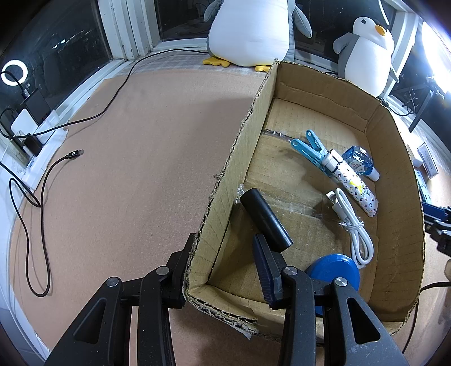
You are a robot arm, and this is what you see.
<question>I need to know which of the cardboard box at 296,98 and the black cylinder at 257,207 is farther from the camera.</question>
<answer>The cardboard box</answer>
